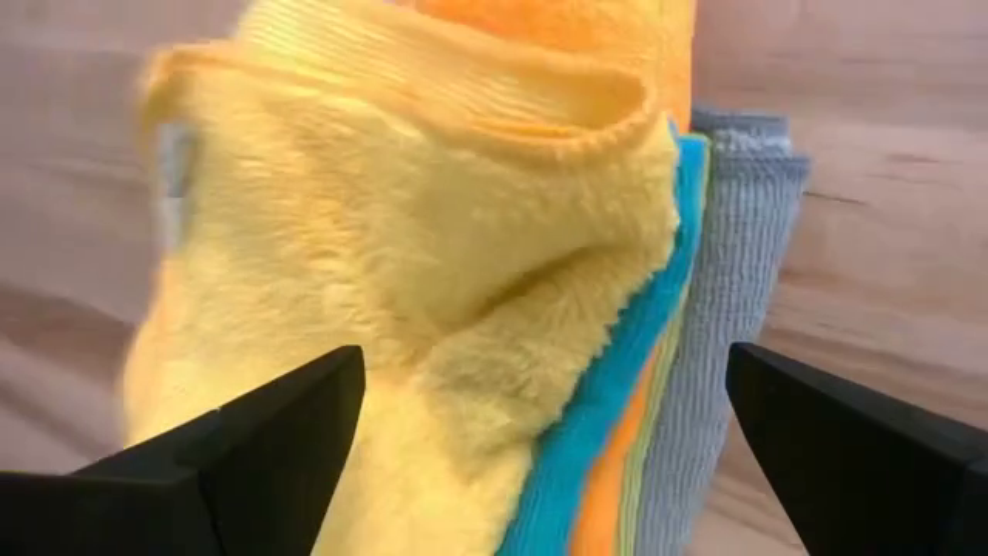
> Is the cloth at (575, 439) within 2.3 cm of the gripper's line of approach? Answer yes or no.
No
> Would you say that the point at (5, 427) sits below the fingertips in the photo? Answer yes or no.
Yes
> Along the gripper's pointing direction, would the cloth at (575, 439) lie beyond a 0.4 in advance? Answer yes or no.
Yes
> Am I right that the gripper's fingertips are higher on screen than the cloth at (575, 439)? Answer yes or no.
Yes
